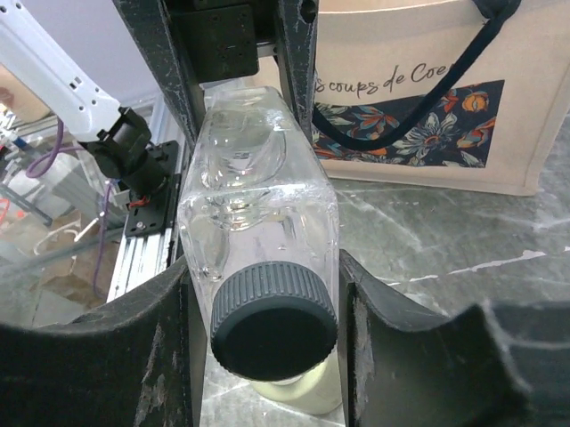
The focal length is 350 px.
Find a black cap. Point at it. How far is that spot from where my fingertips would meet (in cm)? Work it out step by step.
Where the fingertips would meet: at (284, 250), depth ≈ 14.9 cm
Black cap: at (273, 319), depth ≈ 8.6 cm
Ahead = object depth − fingertip depth = 8.6 − 14.9 = -6.3 cm
Right of the fingertips ≈ -0.1 cm
Down from the fingertips ≈ 1.0 cm
Total distance = √(ahead² + right² + down²) = √((-6.3)² + (-0.1)² + 1.0²) = 6.4 cm
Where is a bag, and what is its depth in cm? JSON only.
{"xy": [490, 60], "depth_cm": 30.7}
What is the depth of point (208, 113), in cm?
16.6
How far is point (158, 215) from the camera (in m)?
0.56
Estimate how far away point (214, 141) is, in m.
0.13
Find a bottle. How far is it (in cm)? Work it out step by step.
Position in the image: (258, 209)
Edges: (180, 234), (337, 234)
Span in the image = 337 − 180 = 157 px
Physical span ≈ 4.4 cm
Depth = focal length × physical span ÷ span in the image = 350 × 4.4 ÷ 157 = 9.8 cm
